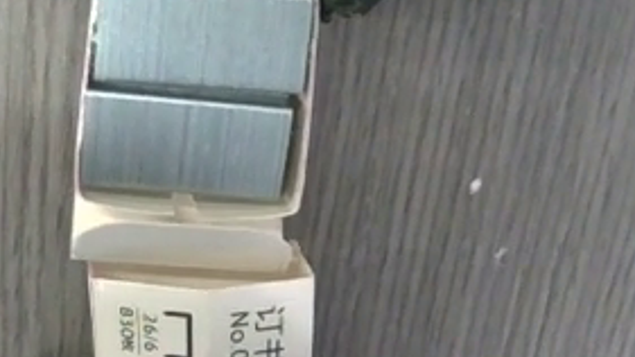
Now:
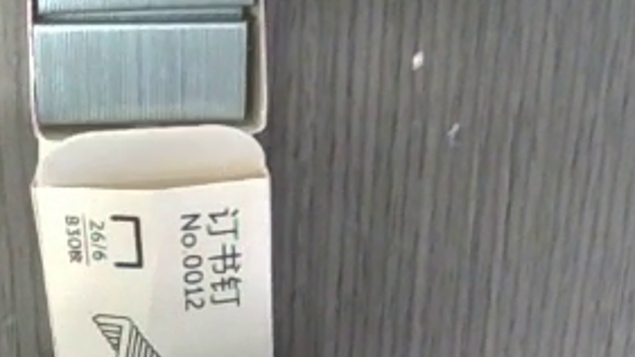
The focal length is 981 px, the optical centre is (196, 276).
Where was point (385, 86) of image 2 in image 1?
[441, 207]
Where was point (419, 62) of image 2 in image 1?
[476, 187]
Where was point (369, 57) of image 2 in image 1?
[430, 178]
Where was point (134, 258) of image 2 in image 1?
[184, 351]
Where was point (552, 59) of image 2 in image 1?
[602, 198]
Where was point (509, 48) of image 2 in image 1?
[563, 183]
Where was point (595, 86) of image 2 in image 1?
out of view
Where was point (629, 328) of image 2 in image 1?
out of view
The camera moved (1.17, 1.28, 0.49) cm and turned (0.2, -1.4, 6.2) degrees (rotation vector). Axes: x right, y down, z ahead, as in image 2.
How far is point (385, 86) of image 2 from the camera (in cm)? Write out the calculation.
Same point in image 1: (441, 207)
Lens distortion: small
With the camera's turn undone = (441, 207) rotated by (-0.2, 1.4, -6.2) degrees = (458, 182)
Disparity in y = 182 − 86 = 96 px
Pixels from centre = 182 − 276 = -94 px
Depth = (focal length × move down − pixels from centre × move ahead) ÷ disparity = (981 × 1.28 − (-94) × 0.49) ÷ 96 = (1255.68 − (-46.06)) ÷ 96 = 1301.74 ÷ 96 = 13.6 cm
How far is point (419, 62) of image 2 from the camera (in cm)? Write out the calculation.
Same point in image 1: (476, 187)
Lens distortion: small
With the camera's turn undone = (476, 187) rotated by (-0.2, 1.4, -6.2) degrees = (491, 159)
Disparity in y = 159 − 62 = 97 px
Pixels from centre = 159 − 276 = -117 px
Depth = (focal length × move down − pixels from centre × move ahead) ÷ disparity = (981 × 1.28 − (-117) × 0.49) ÷ 97 = (1255.68 − (-57.33)) ÷ 97 = 1313.01 ÷ 97 = 13.5 cm
